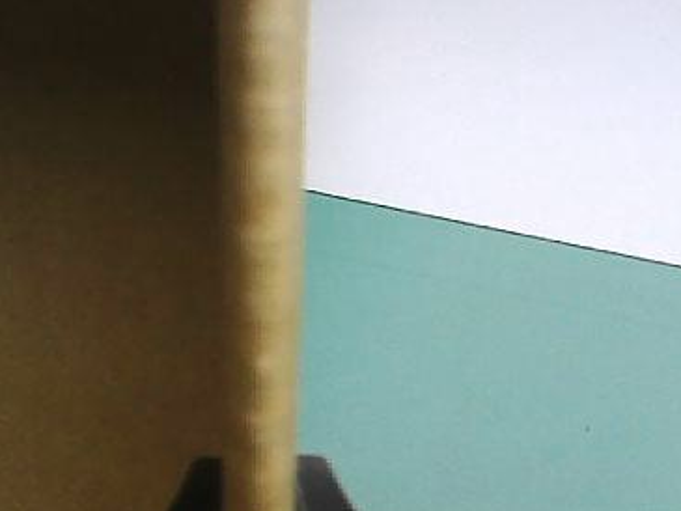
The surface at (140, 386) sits 17.1 cm from the camera.
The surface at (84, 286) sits 16.7 cm from the camera.
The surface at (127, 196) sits 16.5 cm from the camera.
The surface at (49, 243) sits 16.6 cm from the camera.
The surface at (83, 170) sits 16.4 cm from the camera.
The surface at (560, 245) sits 66.2 cm from the camera.
